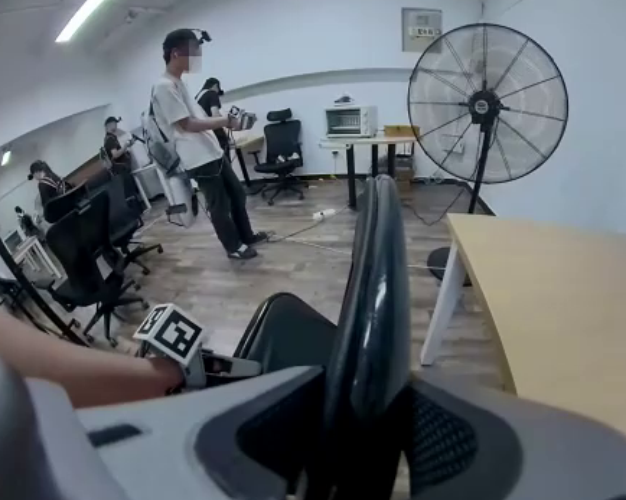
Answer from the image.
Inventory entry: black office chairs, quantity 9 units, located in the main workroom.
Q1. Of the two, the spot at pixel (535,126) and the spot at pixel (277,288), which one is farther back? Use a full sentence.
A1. Of the pair the spot at pixel (535,126) and the spot at pixel (277,288), the one farther out is the spot at pixel (277,288).

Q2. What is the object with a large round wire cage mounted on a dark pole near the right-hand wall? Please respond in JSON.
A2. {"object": "fan"}

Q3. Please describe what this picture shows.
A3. The picture shows a room with a wood-look floor, light-coloured tables, black office chairs and a large fan, in which several people wearing caps are present and one in a white shirt stands holding a device.

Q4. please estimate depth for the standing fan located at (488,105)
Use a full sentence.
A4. The standing fan located at (488,105) sits 69.4 cm from the camera.

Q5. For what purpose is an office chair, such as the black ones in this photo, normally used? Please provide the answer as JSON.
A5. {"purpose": "sitting at a desk or table"}

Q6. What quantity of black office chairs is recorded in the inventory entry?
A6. 9 units

